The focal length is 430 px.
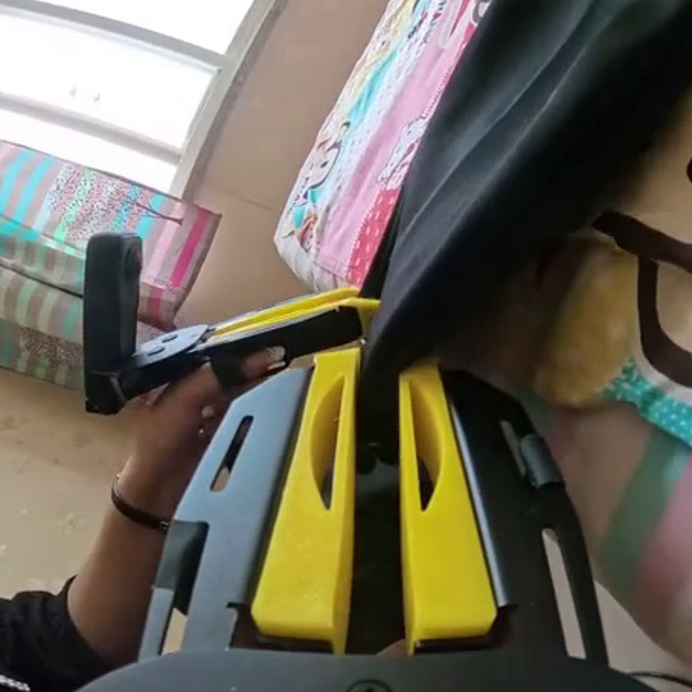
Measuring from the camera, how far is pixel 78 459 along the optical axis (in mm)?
943

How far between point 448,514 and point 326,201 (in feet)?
1.647

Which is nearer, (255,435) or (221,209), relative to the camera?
(255,435)

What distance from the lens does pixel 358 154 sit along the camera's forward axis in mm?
496

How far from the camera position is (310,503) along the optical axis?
7.6cm

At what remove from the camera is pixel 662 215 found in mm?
111

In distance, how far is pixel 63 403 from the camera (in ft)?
3.696

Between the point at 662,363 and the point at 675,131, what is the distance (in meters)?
0.085

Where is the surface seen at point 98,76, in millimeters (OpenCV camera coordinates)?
(-818, -888, 1124)

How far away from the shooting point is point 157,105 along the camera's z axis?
122.1cm

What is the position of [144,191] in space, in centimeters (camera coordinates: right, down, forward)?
(-56.1, -43.1, 108.0)

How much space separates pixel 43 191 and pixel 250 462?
1.267 m

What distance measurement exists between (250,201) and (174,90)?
1.691 ft

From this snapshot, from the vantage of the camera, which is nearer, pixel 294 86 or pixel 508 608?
pixel 508 608

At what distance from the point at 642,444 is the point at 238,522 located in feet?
0.369

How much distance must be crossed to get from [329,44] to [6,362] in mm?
1375

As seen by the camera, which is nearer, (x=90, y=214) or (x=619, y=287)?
(x=619, y=287)

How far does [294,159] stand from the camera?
3.866ft

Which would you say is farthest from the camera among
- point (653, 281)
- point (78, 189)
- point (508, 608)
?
point (78, 189)

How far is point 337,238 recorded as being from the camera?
45.6 centimetres

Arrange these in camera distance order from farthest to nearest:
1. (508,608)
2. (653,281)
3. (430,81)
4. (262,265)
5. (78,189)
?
1. (262,265)
2. (78,189)
3. (430,81)
4. (653,281)
5. (508,608)

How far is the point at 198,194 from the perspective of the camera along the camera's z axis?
116.5cm

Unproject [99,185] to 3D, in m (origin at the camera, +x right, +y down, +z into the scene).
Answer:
(-0.672, -0.443, 1.023)
